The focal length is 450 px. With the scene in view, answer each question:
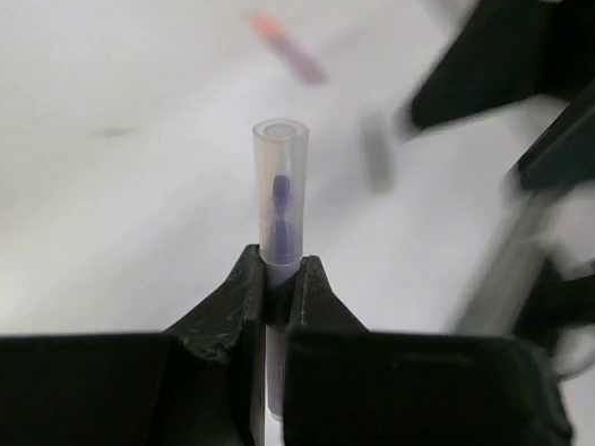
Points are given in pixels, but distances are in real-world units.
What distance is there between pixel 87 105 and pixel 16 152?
0.069 m

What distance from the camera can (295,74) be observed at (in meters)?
0.501

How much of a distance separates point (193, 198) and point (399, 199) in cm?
24.7

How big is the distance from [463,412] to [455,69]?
195 mm

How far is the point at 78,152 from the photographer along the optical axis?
364 mm

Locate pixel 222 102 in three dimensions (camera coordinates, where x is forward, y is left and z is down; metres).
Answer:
(0.443, 0.075, -0.121)

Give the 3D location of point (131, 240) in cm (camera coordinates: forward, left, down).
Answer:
(36.7, 13.6, 1.4)

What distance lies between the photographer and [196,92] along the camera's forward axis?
43.2 centimetres

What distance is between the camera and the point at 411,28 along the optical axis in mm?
630

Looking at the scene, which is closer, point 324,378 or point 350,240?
point 324,378

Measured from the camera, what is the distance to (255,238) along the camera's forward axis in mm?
421

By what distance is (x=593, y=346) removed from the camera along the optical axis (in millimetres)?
631

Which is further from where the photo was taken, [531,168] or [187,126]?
[187,126]

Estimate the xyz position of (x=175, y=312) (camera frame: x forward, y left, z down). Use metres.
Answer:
(0.368, 0.100, 0.074)

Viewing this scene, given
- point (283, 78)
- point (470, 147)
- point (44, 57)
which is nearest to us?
point (44, 57)

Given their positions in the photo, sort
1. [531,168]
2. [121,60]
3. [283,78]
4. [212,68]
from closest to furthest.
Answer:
1. [531,168]
2. [121,60]
3. [212,68]
4. [283,78]

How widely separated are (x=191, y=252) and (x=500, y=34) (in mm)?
288

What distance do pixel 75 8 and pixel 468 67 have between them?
36.3 centimetres

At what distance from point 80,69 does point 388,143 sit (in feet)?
1.123

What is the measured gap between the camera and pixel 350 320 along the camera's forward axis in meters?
0.089

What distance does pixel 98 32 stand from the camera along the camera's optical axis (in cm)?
40.1

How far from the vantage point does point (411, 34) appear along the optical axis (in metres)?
0.626

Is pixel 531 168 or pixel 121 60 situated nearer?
pixel 531 168
